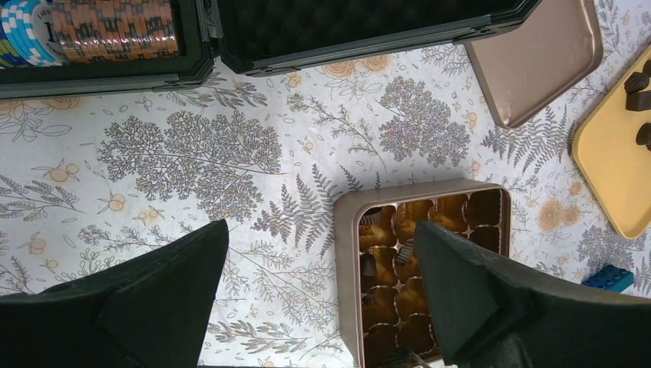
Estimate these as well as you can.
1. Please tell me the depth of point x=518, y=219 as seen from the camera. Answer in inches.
~17.2 in
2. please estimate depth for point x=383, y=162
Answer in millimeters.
~360 mm
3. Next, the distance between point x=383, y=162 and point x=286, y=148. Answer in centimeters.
~10.8 cm
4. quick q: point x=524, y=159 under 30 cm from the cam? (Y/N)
N
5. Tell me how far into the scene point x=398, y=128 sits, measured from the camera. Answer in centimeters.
~36.0 cm
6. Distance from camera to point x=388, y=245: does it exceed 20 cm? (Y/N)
Y
